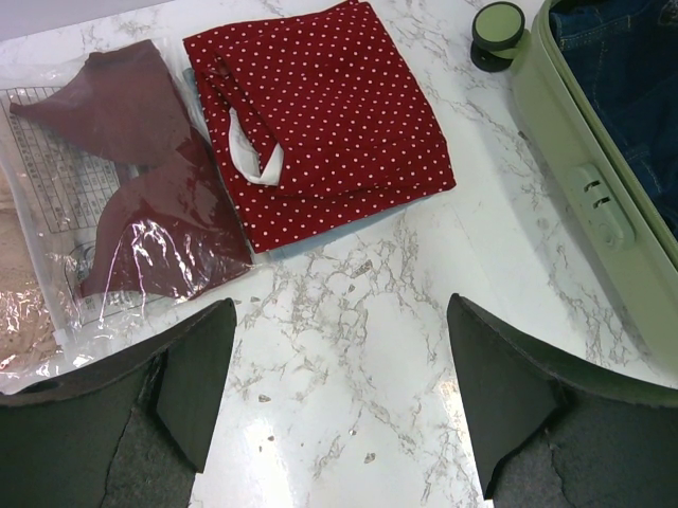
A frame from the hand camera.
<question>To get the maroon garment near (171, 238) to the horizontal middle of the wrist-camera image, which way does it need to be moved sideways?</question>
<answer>Right.</answer>
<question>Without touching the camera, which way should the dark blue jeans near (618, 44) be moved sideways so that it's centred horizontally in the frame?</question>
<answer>Left.</answer>
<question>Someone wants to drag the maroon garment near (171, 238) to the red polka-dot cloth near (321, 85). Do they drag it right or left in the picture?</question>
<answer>Right.</answer>
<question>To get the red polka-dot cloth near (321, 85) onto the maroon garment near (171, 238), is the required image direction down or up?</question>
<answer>Down.</answer>
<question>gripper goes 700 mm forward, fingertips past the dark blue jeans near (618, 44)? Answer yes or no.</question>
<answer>Yes.</answer>
